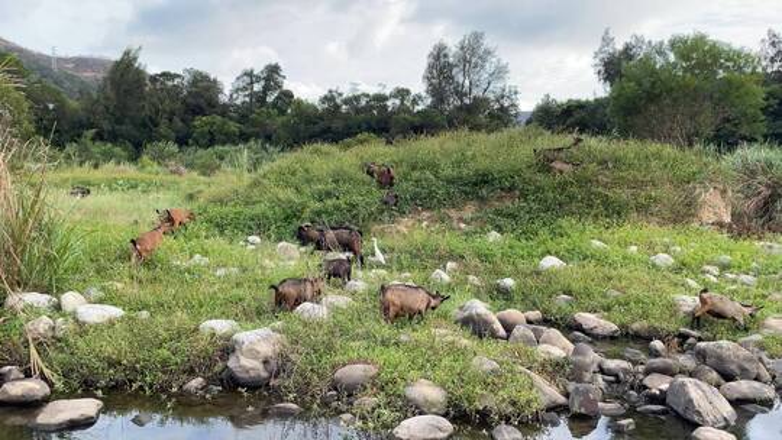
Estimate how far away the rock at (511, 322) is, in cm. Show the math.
Endpoints: (500, 324), (522, 312)
Real span ~ 23.1 cm
Span in the image = sqrt((522 - 500)**2 + (324 - 312)**2) = 25 px
Focal length ~ 720 px
Depth = focal length * real span / span in the image = 720 * 23.1 / 25 = 665.3 cm
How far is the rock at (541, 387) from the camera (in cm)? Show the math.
Endpoints: (519, 366), (558, 407)
Real span ~ 39.8 cm
Span in the image = sqrt((558 - 519)**2 + (407 - 366)**2) = 57 px
Depth = focal length * real span / span in the image = 720 * 39.8 / 57 = 502.7 cm
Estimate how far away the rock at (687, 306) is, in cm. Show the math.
Endpoints: (674, 302), (699, 302)
Real span ~ 25.1 cm
Span in the image = 699 - 674 = 25 px
Depth = focal length * real span / span in the image = 720 * 25.1 / 25 = 722.9 cm
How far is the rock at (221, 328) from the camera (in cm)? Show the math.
Endpoints: (198, 325), (239, 329)
Real span ~ 33.2 cm
Span in the image = sqrt((239 - 198)**2 + (329 - 325)**2) = 41 px
Depth = focal length * real span / span in the image = 720 * 33.2 / 41 = 583.0 cm
